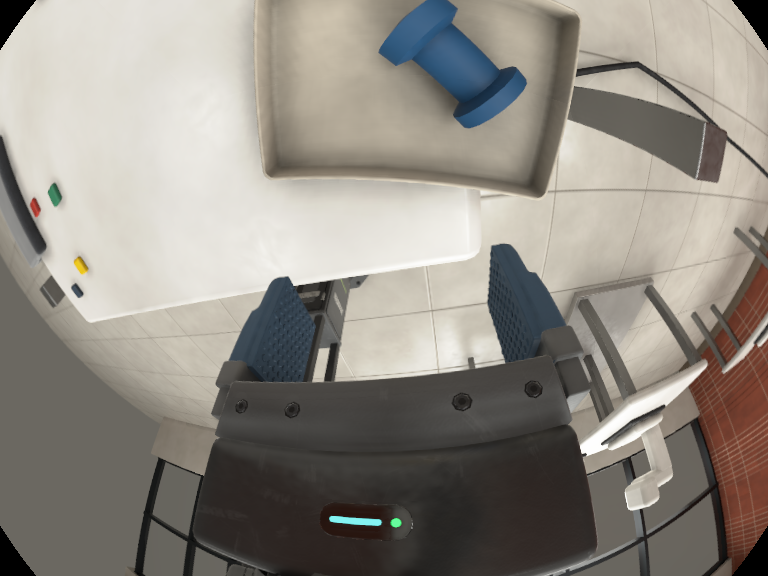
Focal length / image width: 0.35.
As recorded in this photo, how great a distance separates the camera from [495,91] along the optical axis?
114 mm

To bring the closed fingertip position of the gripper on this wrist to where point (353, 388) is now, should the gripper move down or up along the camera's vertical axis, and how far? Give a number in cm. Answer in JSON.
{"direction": "down", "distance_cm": 2.5}

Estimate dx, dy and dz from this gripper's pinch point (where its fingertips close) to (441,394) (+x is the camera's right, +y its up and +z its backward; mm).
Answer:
(10, -24, 71)

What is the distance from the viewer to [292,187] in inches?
8.48

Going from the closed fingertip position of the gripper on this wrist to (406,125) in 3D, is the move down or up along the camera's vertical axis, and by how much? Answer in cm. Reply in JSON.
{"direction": "up", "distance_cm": 12.2}

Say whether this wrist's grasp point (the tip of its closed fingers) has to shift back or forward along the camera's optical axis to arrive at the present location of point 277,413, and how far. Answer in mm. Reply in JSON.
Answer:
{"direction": "back", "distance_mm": 67}

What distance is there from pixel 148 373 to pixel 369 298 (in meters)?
3.160

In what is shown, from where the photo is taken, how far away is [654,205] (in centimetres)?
88.1

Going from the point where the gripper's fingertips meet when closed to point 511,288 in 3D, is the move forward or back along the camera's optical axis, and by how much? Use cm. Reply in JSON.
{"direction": "back", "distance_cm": 4.0}

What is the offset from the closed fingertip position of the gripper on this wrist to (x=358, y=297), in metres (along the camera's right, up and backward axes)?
(-0.132, -0.047, -1.233)

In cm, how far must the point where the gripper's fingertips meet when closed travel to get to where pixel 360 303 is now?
126.9

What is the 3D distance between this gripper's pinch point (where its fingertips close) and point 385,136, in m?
0.127

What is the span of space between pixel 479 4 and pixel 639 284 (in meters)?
1.891

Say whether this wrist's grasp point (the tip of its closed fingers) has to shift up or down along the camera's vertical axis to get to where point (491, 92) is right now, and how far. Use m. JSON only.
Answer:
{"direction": "up", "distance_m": 0.110}

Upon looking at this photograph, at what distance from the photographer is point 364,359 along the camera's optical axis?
5.690 ft

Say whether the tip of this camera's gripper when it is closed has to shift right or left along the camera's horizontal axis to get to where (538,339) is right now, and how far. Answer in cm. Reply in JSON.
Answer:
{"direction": "right", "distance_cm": 4.3}

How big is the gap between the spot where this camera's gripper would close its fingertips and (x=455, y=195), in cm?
13.1

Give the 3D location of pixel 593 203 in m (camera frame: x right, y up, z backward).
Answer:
(0.956, 0.386, -0.943)

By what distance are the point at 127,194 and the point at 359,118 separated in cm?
28.3

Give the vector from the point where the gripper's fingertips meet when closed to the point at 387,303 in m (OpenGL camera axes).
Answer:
(0.014, -0.078, -1.255)
